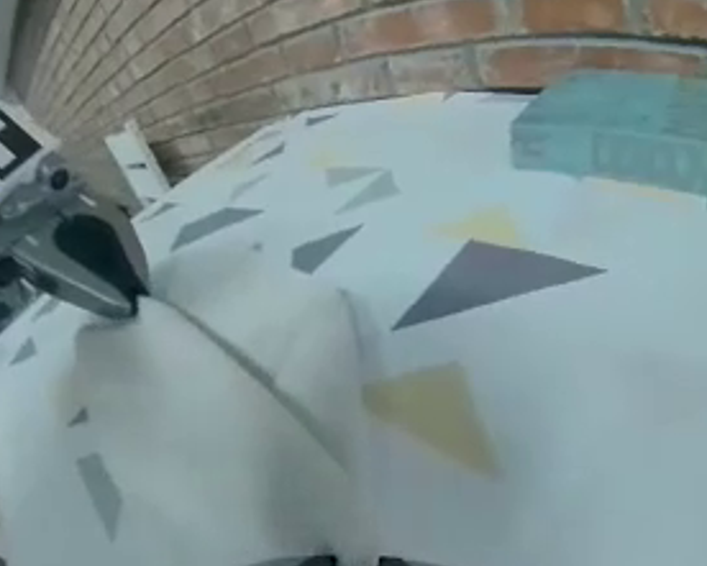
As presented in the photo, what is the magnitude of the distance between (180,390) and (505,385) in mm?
164

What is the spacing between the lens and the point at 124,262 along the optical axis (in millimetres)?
285

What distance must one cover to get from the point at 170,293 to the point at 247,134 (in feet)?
1.892

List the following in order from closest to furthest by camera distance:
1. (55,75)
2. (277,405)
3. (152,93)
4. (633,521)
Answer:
(633,521), (277,405), (152,93), (55,75)

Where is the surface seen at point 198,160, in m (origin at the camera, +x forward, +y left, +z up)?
(0.996, 0.406, 0.336)

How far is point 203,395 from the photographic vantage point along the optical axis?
182 millimetres

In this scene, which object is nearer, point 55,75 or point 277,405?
point 277,405

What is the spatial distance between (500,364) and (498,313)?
0.032 metres

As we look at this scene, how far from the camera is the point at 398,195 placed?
0.309 m

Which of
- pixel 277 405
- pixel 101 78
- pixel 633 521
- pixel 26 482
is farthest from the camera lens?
pixel 101 78

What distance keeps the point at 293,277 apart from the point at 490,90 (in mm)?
344

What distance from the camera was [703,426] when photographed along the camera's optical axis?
0.104m

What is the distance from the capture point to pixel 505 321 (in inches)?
6.88

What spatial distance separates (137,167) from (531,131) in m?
1.206

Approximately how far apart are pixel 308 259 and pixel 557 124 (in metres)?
0.201

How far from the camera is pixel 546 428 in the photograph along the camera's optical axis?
0.415ft

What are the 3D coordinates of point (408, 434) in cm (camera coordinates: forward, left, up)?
(14.4, -2.2, -6.0)

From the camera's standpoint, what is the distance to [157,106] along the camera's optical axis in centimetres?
94.3

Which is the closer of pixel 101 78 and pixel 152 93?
pixel 152 93

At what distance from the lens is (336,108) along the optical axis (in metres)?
0.597

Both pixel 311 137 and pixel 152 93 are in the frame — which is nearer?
pixel 311 137

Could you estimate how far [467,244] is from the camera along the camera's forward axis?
0.759 feet

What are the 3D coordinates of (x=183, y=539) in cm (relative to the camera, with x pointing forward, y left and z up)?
(13.2, 7.5, -10.6)
